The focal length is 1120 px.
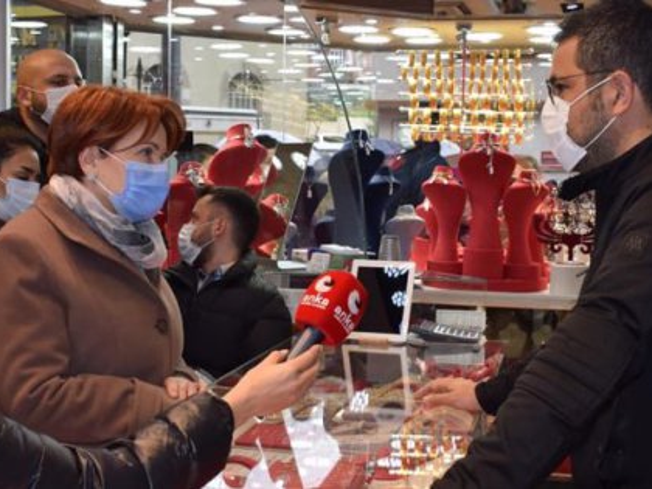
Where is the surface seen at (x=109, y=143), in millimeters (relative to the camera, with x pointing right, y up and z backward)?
(-468, 218, -2423)

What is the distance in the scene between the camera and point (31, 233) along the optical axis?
2.24m

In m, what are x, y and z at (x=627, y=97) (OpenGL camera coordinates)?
(0.57, 0.28, -2.12)

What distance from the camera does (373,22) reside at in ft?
21.5

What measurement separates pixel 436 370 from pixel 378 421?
621 millimetres

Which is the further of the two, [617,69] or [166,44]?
[166,44]

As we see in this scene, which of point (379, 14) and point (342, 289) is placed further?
point (379, 14)

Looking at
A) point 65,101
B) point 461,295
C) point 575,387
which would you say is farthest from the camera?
point 461,295

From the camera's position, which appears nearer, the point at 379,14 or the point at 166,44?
the point at 166,44

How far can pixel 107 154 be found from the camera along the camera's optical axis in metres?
2.43

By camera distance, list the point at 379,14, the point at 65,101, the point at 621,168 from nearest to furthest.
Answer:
1. the point at 621,168
2. the point at 65,101
3. the point at 379,14

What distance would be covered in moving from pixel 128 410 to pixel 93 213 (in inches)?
17.1

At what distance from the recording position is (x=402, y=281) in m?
3.85

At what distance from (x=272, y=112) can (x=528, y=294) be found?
1374 mm

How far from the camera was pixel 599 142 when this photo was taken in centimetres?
215

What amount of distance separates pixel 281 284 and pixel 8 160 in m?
1.52

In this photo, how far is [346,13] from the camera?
5989mm

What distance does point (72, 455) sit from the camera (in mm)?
1484

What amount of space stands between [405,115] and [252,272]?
4517 millimetres

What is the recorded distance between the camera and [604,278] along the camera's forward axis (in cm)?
181

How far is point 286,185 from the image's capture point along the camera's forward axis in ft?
16.3

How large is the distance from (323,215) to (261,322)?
61.1 inches

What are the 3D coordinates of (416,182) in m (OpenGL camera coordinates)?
(0.50, 0.34, -6.22)
